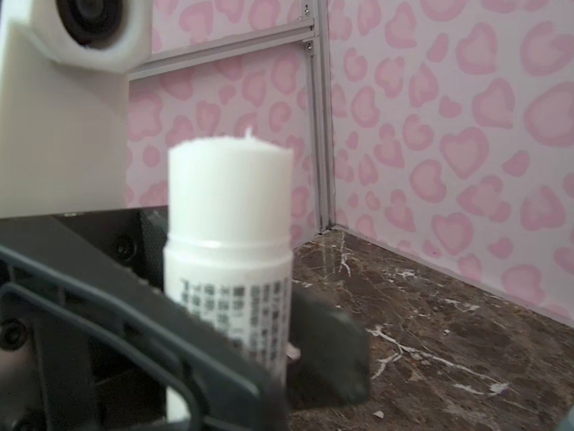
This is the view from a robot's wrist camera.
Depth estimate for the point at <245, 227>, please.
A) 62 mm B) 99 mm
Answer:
A)
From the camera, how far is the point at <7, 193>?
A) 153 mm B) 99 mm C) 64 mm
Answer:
B)
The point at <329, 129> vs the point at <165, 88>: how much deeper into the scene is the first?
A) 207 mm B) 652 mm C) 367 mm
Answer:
A)
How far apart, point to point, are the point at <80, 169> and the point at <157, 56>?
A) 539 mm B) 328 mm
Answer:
A)
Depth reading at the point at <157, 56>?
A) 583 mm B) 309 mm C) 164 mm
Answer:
A)
